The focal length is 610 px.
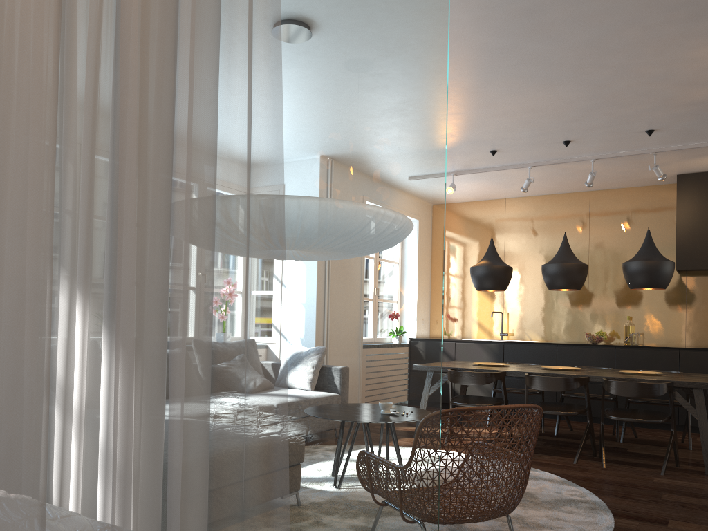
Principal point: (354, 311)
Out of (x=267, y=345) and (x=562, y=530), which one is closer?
(x=267, y=345)

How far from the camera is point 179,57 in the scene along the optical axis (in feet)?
3.04

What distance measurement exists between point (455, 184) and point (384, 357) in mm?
5932

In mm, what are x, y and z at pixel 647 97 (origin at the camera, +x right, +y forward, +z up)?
(2182, 4546, 1594)

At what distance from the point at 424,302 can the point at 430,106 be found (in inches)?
23.6

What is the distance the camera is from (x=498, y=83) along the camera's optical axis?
4.36m

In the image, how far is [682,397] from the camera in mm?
4680

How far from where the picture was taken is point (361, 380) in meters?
1.97

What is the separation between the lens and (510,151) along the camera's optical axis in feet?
19.7

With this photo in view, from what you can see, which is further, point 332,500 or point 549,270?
point 549,270

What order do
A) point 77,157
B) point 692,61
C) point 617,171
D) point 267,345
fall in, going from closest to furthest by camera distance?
1. point 77,157
2. point 267,345
3. point 692,61
4. point 617,171

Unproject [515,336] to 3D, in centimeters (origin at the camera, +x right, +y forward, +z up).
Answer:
(213, 808, -33)

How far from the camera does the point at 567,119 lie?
16.7 ft

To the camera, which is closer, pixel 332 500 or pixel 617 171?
pixel 332 500

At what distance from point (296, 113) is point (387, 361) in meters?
0.93

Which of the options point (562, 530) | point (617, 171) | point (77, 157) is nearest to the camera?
point (77, 157)

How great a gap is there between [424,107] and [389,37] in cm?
28

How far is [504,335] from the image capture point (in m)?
8.01

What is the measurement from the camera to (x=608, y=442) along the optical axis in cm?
574

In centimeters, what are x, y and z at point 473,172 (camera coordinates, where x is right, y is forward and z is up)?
(132, 675, 153)

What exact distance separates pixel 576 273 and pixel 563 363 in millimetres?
1916

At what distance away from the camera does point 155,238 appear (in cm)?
86

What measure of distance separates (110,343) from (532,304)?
7574mm
